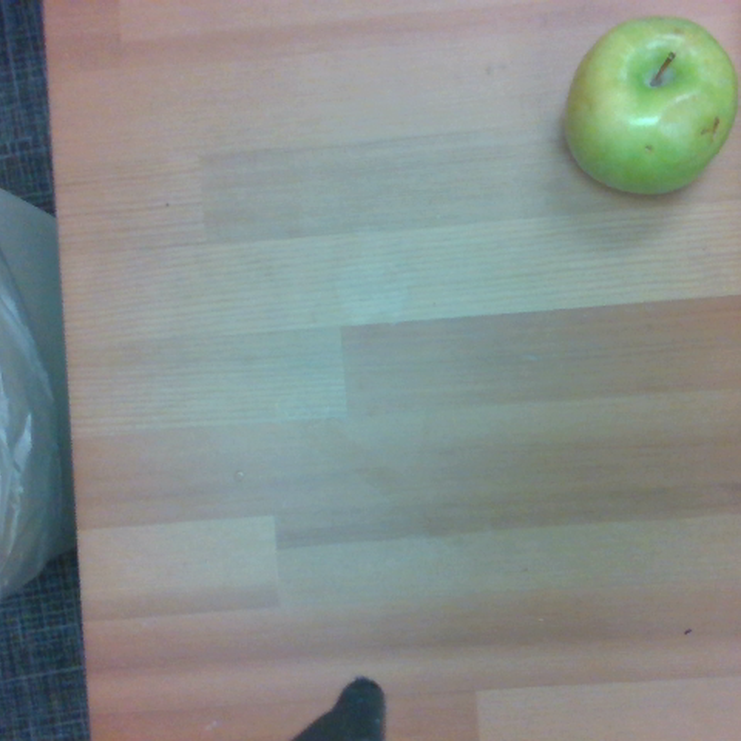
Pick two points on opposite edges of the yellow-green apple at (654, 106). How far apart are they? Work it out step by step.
True span ≈ 6.7 cm
Opposite edges: (578, 68), (724, 141)
Apparent span = sqrt((724 - 578)^2 + (141 - 68)^2) = 163 px
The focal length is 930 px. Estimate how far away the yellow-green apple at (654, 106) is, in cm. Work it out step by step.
Depth = focal length * true span / apparent span = 930 * 6.7 / 163 = 38.2 cm
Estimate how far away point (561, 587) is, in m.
0.42
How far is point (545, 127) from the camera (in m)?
0.43
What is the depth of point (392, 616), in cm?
42.4
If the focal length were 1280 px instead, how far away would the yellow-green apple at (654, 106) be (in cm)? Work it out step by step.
Depth = focal length * true span / apparent span = 1280 * 6.7 / 163 = 52.6 cm
